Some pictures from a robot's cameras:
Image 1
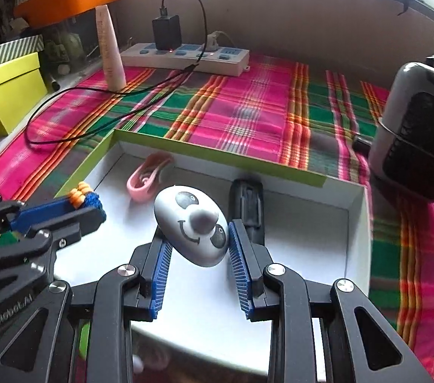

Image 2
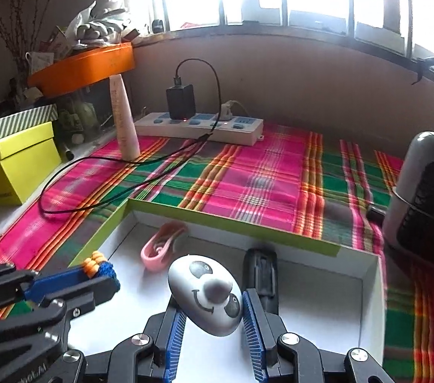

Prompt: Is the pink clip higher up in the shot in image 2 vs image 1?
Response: No

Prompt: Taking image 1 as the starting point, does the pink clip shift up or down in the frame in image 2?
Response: Down

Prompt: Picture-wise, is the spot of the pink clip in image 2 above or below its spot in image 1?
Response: Below

